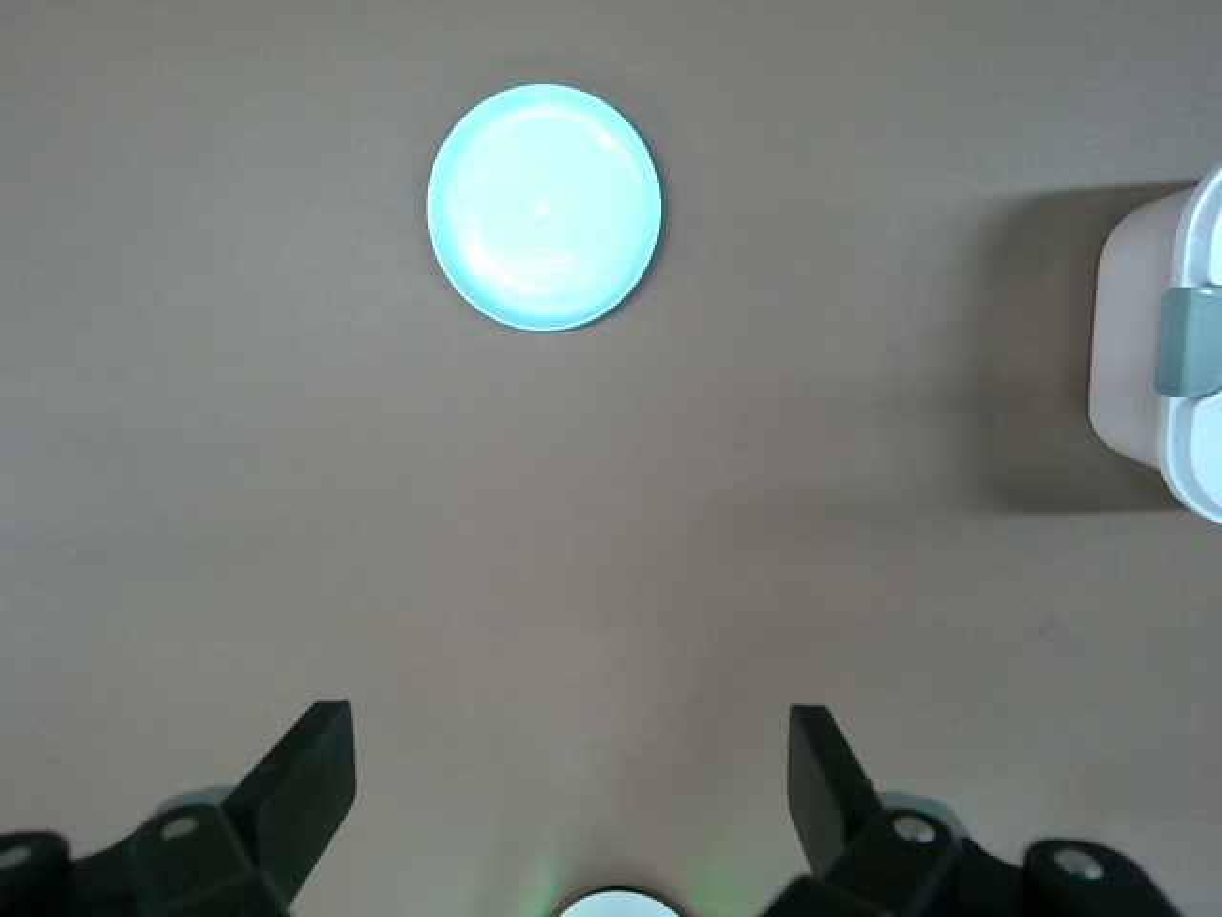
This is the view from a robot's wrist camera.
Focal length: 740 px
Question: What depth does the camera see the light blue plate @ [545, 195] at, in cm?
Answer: 58.9 cm

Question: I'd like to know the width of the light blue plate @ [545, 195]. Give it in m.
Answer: 0.184 m

